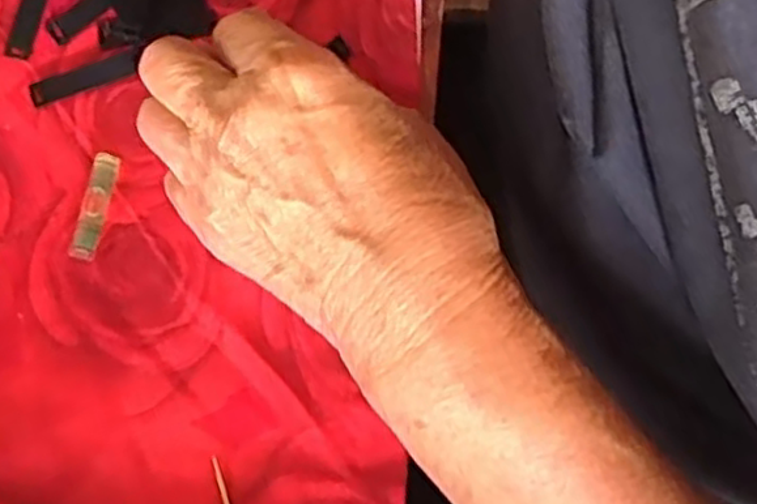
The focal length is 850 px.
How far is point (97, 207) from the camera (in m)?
0.323
